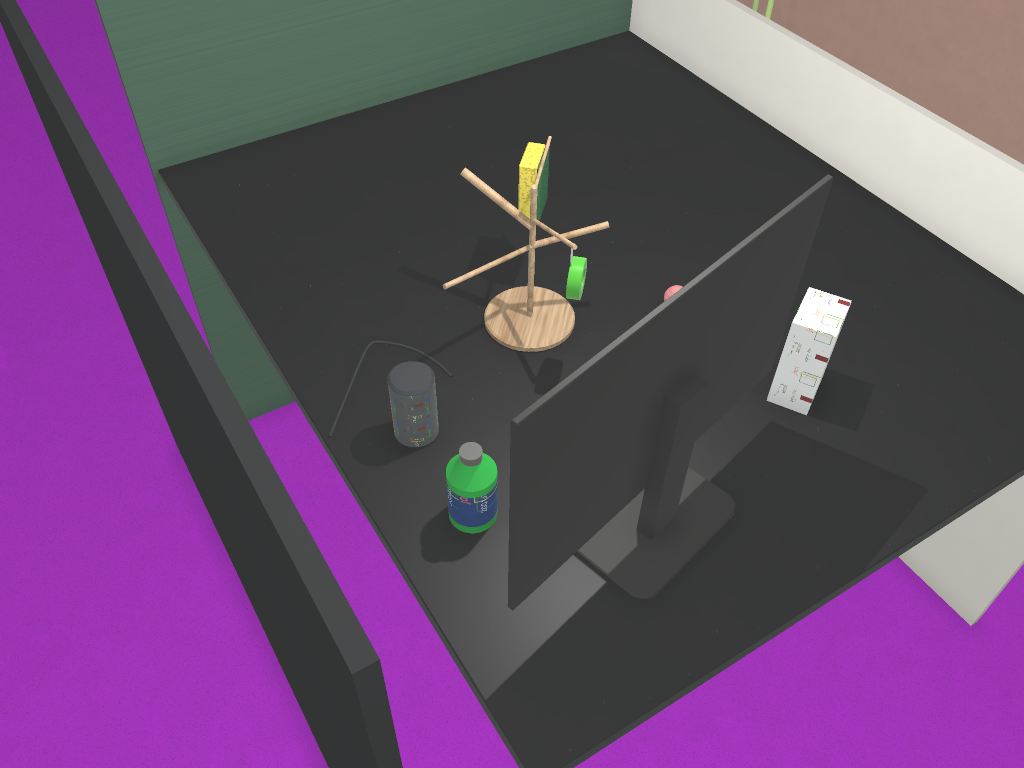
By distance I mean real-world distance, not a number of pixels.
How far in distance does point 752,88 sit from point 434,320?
94.5 centimetres

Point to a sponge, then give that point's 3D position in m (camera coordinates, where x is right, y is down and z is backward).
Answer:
(530, 176), at (0.028, -0.315, -1.368)

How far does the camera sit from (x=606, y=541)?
1208mm

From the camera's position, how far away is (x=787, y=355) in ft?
4.325

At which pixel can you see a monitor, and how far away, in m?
(652,421), 1.047 m

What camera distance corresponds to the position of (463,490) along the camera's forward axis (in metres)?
1.157

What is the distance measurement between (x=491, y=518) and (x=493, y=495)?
0.156ft

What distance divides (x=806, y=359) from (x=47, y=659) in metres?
1.673

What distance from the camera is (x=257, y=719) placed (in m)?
1.844

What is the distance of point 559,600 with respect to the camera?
1.159m

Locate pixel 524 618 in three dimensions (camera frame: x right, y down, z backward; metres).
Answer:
(0.016, 0.297, -1.141)

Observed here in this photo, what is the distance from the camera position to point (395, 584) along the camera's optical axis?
205.9 centimetres

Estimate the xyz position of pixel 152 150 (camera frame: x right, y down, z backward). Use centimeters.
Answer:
(-70.7, -45.9, -177.0)

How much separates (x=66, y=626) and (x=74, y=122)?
4.438 ft

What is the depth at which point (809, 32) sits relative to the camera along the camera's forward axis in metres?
3.614

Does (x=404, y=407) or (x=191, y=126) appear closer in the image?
(x=404, y=407)

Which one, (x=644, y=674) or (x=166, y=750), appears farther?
(x=166, y=750)

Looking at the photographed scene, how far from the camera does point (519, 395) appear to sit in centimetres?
139.9

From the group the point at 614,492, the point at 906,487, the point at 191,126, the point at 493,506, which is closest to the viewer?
the point at 614,492
